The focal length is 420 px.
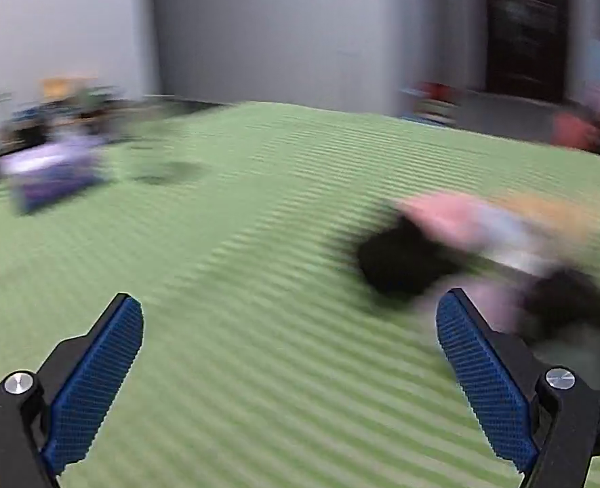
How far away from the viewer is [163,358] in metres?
0.274

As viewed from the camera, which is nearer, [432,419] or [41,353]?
[432,419]

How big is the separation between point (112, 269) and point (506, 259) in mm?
345

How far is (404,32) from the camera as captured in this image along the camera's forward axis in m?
2.726

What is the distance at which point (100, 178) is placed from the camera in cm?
54.7

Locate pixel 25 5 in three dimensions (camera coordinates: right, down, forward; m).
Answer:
(-1.653, -1.346, 1.783)

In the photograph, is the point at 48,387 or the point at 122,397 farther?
the point at 122,397

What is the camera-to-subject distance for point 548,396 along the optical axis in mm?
74

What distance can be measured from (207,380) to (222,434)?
0.147 ft

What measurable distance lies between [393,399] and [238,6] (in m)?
3.684

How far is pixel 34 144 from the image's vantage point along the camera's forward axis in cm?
147.8

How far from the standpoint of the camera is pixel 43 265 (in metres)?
0.370

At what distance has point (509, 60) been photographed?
397.4 cm

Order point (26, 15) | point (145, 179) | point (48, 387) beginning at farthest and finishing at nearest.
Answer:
point (26, 15) → point (145, 179) → point (48, 387)

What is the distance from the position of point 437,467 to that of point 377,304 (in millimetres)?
145

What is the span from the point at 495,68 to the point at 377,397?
491.2 centimetres

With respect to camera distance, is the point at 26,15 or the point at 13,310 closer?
the point at 13,310

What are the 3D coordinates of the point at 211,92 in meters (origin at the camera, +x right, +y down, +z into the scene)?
(-0.873, -1.462, 3.829)

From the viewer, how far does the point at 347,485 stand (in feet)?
0.627

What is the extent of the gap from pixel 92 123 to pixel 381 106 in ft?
6.463

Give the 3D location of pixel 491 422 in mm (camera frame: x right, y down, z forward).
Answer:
(45, 44, 85)

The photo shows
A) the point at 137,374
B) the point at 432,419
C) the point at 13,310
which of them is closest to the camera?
the point at 432,419

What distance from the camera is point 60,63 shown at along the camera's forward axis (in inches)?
83.82
